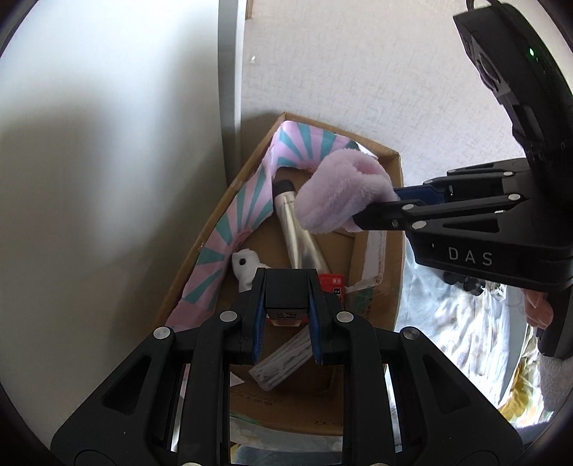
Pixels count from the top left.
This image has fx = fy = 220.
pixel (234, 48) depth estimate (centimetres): 17.6
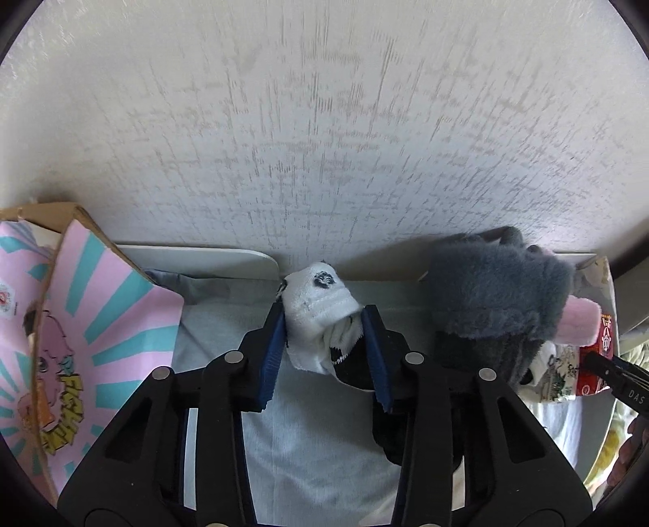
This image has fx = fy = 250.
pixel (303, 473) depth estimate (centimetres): 11.7
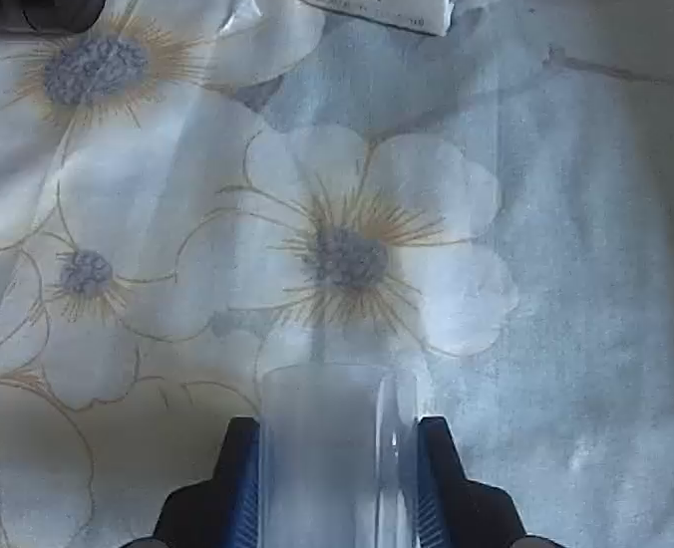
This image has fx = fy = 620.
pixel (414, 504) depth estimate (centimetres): 11.4
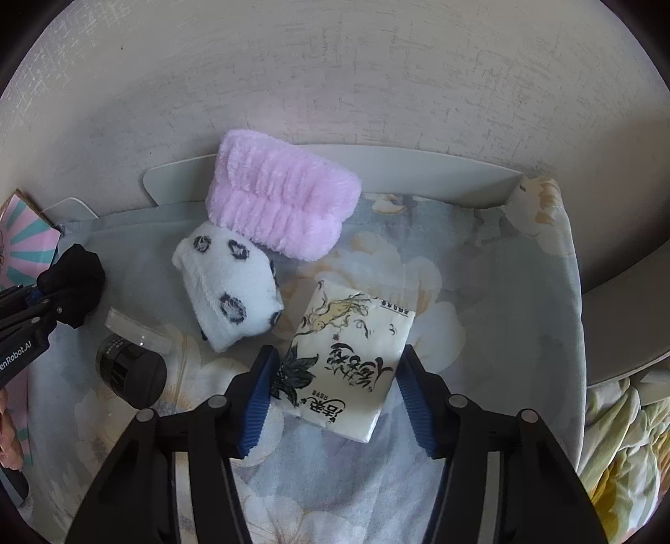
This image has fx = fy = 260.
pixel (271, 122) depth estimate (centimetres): 10.9
